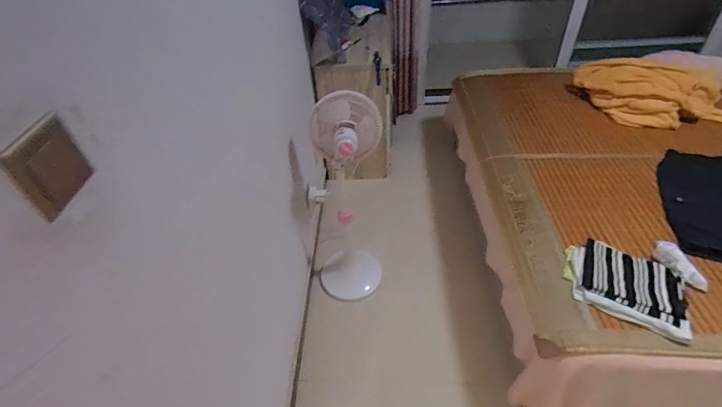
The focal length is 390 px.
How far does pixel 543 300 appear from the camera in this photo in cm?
120.1

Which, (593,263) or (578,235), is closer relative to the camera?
(593,263)

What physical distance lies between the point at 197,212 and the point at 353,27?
1727mm

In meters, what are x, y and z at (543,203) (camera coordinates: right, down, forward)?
(0.683, -0.001, 1.499)

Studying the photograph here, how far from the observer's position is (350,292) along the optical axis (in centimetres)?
188.3

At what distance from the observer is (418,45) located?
9.016 ft

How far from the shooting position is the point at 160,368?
3.492 ft

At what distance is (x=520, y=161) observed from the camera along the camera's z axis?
1717 mm

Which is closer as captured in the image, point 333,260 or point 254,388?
point 254,388

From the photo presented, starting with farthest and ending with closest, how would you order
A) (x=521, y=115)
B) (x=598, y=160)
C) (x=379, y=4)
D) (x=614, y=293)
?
(x=379, y=4), (x=521, y=115), (x=598, y=160), (x=614, y=293)

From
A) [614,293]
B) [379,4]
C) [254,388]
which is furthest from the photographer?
[379,4]

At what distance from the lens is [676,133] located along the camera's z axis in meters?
1.776

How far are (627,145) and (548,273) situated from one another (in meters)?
0.976

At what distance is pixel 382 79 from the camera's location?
2038 millimetres

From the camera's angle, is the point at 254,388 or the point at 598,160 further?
the point at 598,160

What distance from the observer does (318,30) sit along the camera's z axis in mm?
1973

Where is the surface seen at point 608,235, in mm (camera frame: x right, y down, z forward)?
(838, 109, 1363)

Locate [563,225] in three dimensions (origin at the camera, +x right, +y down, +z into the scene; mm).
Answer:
(712, 76, 1408)

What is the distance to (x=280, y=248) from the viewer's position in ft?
4.781

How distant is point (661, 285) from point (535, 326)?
1.214 ft

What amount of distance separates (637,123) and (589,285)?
3.408 ft

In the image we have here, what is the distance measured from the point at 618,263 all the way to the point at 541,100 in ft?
3.735

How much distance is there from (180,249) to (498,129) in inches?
64.53
